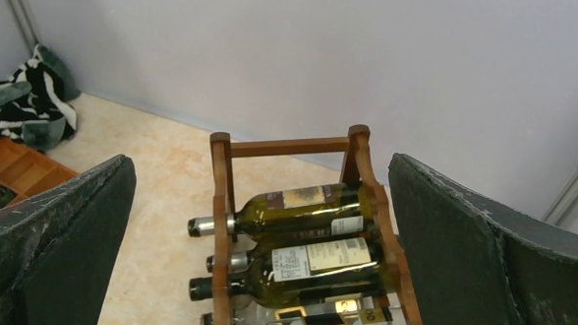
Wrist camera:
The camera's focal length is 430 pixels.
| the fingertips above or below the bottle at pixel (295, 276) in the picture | above |
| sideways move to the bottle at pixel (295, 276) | right by 3.2 cm |
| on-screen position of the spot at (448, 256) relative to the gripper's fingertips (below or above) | below |
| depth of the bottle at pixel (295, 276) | 53.5 cm |
